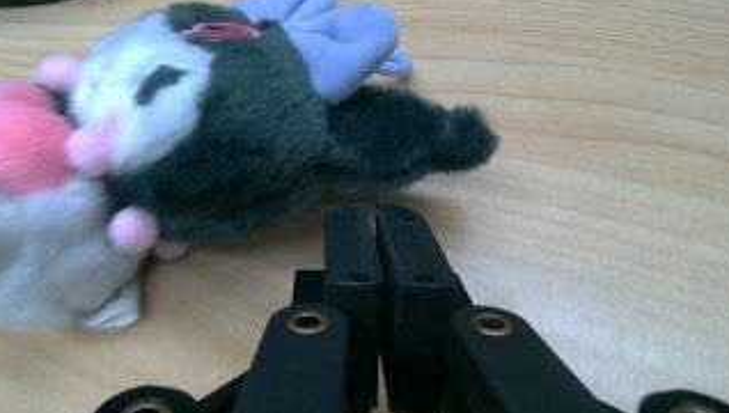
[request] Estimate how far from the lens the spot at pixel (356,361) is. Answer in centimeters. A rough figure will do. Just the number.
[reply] 8
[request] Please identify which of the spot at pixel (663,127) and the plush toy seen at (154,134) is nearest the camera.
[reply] plush toy seen at (154,134)
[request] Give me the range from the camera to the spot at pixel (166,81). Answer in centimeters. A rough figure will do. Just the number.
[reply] 10
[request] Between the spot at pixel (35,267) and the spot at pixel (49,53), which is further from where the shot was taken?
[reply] spot at pixel (49,53)
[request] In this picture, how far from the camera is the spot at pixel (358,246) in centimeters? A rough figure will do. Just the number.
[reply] 9
